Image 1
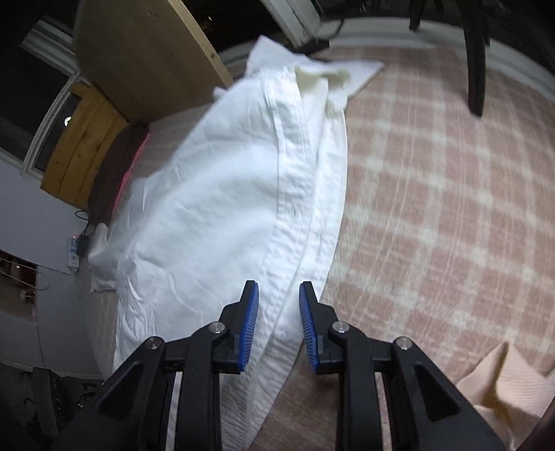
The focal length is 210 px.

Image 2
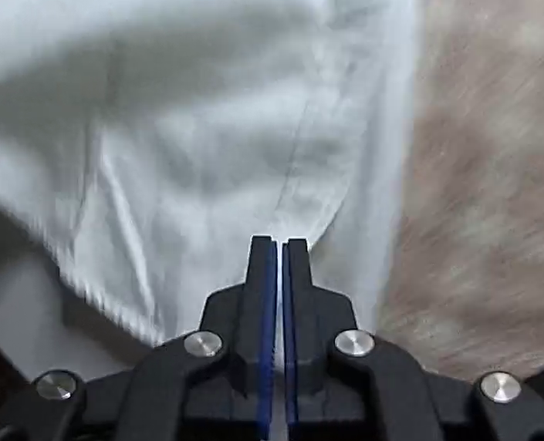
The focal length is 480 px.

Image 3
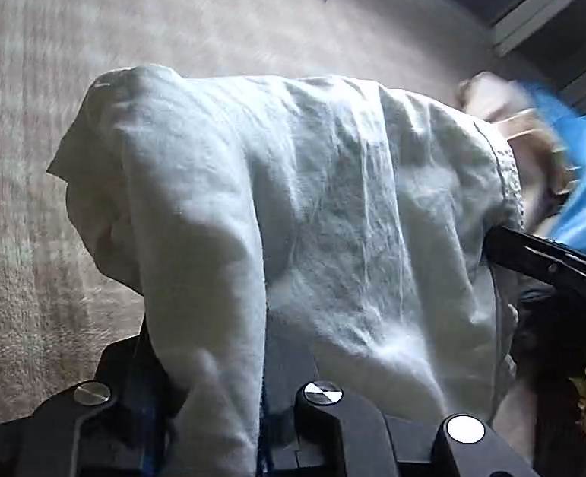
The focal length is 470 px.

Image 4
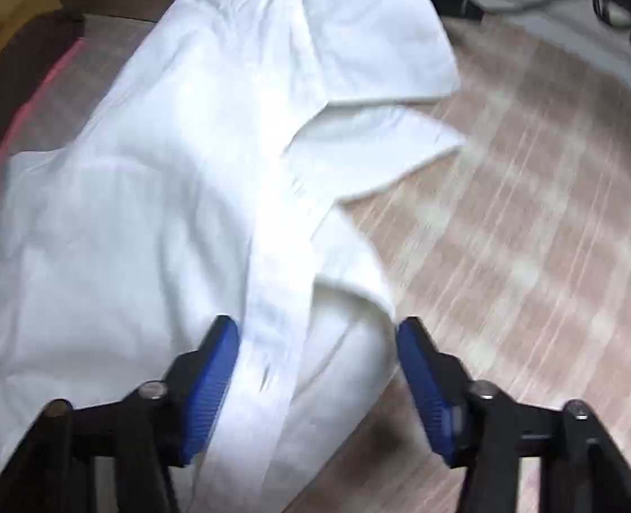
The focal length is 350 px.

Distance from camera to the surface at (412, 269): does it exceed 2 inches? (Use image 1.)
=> Yep.
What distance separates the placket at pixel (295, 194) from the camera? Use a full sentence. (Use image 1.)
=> Looking through the camera, the placket at pixel (295, 194) is about 5.4 inches away.
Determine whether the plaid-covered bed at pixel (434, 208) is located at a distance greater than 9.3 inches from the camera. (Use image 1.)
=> Nope.
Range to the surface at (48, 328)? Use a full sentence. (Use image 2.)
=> The distance between the lens and the surface at (48, 328) is 8.5 inches.
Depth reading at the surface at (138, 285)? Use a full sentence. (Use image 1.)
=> The surface at (138, 285) lies at roughly 5.9 inches from the camera.
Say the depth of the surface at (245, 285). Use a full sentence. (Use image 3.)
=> From the lens, the surface at (245, 285) is about 3.5 inches away.
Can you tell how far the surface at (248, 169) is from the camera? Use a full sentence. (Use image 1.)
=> The surface at (248, 169) is at a depth of 5.6 inches.
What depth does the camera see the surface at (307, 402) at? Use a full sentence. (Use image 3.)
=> The distance from the camera to the surface at (307, 402) is 3.1 inches.
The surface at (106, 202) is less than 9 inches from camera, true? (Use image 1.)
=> Nope.
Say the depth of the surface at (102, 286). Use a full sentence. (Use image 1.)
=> The depth at the surface at (102, 286) is 12.1 inches.
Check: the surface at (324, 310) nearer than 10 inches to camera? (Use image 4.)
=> Yep.
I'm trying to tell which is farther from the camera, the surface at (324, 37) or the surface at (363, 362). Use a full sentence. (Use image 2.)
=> Comparing how far the surface at (324, 37) and the surface at (363, 362) are from the camera, the farther is the surface at (324, 37).
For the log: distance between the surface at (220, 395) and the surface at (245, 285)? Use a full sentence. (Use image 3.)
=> The vector from the surface at (220, 395) to the surface at (245, 285) has a length of 0.8 inches.
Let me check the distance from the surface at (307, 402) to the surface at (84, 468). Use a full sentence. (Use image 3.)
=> The vector from the surface at (307, 402) to the surface at (84, 468) has a length of 1.5 inches.
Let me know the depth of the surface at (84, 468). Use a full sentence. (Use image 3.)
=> The photo places the surface at (84, 468) at a depth of 2.5 inches.
